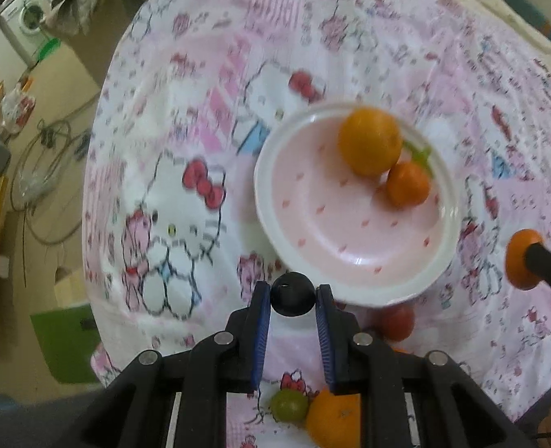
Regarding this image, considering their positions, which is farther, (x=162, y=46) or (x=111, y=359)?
(x=162, y=46)

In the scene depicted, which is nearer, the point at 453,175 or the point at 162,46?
the point at 453,175

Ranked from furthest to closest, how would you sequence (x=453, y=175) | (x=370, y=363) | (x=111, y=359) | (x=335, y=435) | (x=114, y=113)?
(x=114, y=113)
(x=453, y=175)
(x=111, y=359)
(x=335, y=435)
(x=370, y=363)

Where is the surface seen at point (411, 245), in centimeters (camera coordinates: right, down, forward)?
(12.8, 2.0, 21.1)

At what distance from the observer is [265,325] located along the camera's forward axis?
97mm

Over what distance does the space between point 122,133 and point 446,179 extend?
356mm

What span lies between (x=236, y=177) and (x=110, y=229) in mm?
133

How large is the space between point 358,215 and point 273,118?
0.414 ft

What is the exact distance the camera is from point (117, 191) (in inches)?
8.22

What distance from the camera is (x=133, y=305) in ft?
0.586

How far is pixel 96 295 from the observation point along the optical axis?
0.662 ft

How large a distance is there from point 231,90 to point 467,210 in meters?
0.277

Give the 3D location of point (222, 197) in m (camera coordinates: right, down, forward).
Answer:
(-0.044, -0.022, 0.208)

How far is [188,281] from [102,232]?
0.387 ft

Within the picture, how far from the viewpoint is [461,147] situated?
0.228 metres

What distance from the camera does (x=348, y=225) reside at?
219 mm

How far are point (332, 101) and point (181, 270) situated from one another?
0.682 ft

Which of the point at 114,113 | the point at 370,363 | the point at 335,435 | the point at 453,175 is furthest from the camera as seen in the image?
the point at 114,113

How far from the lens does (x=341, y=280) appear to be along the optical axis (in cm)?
18.9

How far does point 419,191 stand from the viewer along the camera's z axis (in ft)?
0.651

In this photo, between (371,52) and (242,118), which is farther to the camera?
(371,52)

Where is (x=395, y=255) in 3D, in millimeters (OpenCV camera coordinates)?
(109, 28, 209)

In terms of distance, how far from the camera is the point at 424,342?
0.616 ft
